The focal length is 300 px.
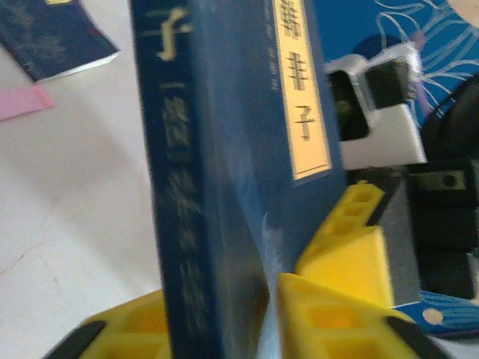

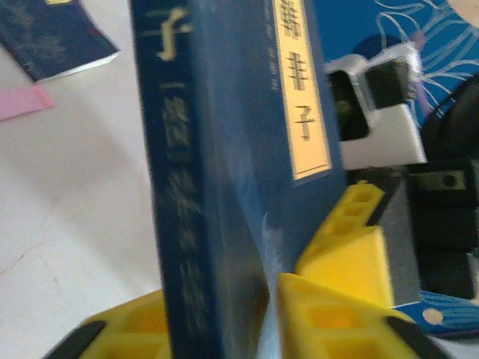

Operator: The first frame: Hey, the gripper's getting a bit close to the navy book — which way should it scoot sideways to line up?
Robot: left
